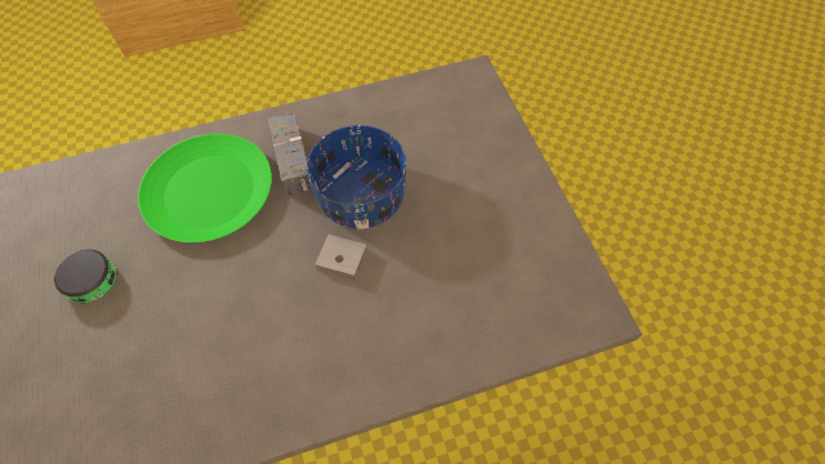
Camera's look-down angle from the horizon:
60°
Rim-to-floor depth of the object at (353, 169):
8 cm
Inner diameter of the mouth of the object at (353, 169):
16 cm
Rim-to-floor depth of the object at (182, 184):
2 cm
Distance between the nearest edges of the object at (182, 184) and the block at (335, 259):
13 cm
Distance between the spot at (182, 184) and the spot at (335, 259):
34 cm
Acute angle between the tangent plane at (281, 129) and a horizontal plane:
0°
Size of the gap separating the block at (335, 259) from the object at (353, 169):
3 cm
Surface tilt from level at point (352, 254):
1°
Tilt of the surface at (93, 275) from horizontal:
1°
